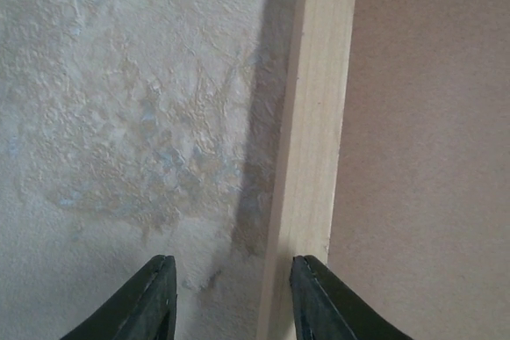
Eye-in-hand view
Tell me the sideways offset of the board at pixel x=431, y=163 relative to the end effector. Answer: Right 63mm.
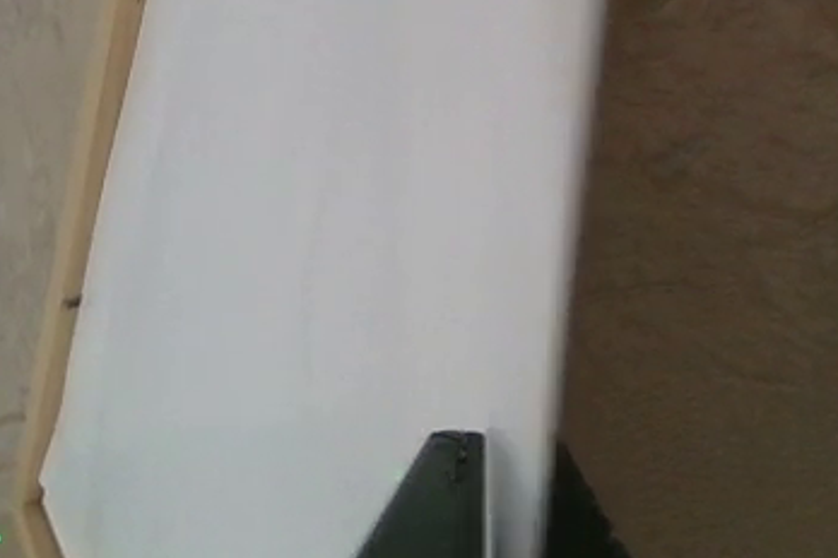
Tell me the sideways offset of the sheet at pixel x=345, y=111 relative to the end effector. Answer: Left 35mm.
